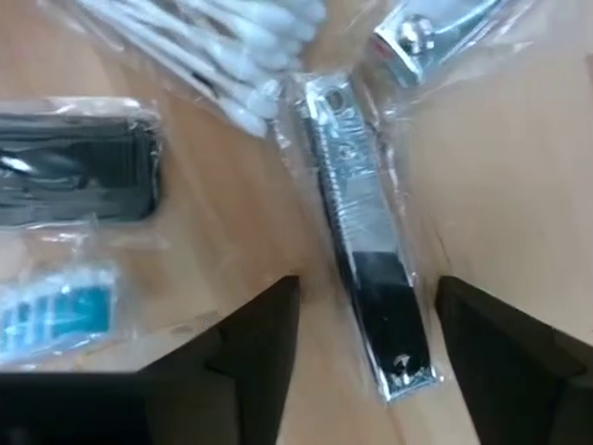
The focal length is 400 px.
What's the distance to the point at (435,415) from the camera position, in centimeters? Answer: around 11.2 cm
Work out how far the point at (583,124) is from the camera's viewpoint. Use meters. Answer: around 0.089 m
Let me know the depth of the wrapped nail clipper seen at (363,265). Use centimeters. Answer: around 9.6 cm
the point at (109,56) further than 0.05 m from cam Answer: yes
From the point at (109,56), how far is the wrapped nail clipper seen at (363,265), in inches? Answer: around 3.1 in
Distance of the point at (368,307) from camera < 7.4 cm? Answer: no
